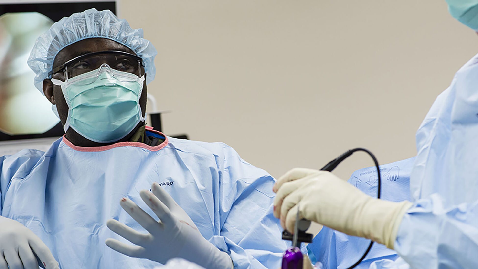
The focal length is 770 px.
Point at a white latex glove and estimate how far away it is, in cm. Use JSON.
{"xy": [336, 206], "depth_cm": 100.3}
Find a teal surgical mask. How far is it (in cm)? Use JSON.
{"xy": [102, 104], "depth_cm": 132.4}
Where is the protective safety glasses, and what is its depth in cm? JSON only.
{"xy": [98, 61], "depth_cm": 134.6}
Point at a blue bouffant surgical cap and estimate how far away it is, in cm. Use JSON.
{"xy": [88, 30], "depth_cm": 135.9}
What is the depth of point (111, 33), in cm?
136.9
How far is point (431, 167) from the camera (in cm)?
106.2
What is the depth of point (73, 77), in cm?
134.4
